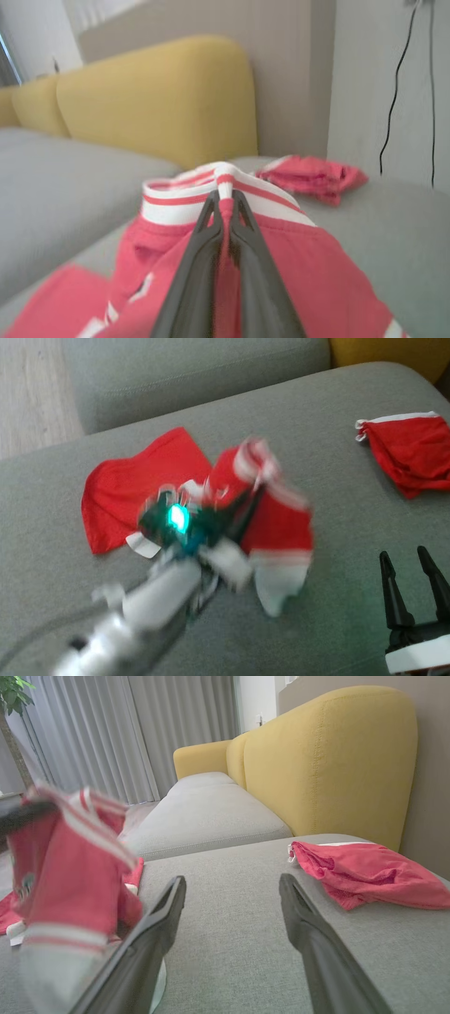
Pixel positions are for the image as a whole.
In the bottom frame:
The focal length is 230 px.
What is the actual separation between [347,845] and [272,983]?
26.0 centimetres

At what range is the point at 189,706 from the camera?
3.416 metres

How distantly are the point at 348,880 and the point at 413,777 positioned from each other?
596mm

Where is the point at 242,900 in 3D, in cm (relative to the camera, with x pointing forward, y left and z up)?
(30.5, -2.3, -7.4)

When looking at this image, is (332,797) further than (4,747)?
No

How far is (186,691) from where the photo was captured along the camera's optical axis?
334.8 centimetres

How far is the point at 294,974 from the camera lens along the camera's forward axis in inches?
7.94

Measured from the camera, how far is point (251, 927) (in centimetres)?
25.9

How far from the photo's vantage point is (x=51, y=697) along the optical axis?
3.219 m

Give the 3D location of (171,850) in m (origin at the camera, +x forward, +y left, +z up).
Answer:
(0.673, 0.156, -0.016)

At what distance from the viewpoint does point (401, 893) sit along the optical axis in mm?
247

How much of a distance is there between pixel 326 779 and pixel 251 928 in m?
0.495

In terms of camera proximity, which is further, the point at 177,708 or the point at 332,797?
the point at 177,708

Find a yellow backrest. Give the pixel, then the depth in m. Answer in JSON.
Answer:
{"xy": [328, 760], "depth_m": 0.590}

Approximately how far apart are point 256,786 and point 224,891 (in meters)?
1.064

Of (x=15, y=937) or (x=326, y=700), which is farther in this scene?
(x=326, y=700)

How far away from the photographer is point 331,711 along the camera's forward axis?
0.571 metres

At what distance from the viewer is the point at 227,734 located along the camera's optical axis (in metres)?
3.569

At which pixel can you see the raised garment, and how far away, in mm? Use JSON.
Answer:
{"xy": [65, 882], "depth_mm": 173}

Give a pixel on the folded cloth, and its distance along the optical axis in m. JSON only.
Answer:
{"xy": [370, 873], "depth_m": 0.272}
